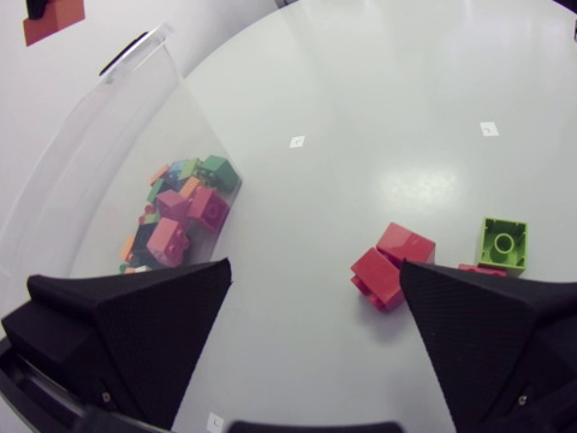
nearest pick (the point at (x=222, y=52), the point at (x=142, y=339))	the point at (x=142, y=339)
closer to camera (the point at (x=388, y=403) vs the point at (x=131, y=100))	the point at (x=388, y=403)
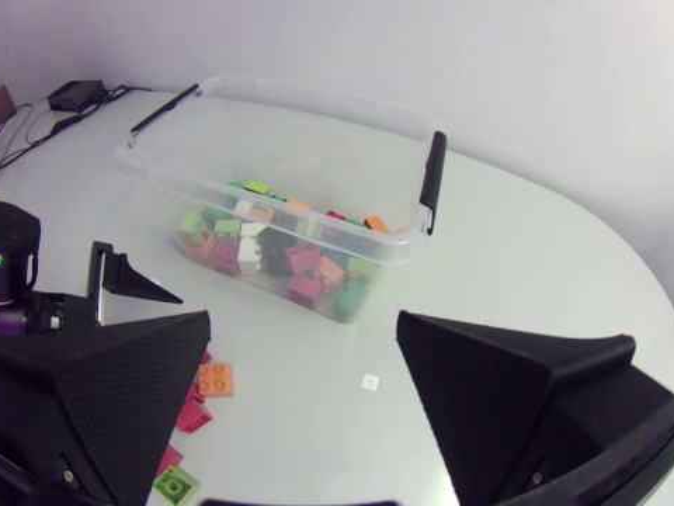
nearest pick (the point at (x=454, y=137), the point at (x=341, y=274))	the point at (x=341, y=274)
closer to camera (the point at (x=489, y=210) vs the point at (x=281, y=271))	the point at (x=281, y=271)
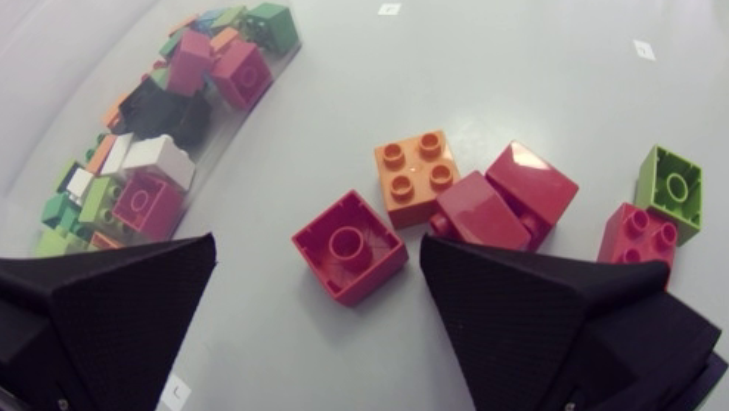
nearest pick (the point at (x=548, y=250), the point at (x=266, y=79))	the point at (x=548, y=250)
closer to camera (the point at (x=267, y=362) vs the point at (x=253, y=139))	the point at (x=267, y=362)
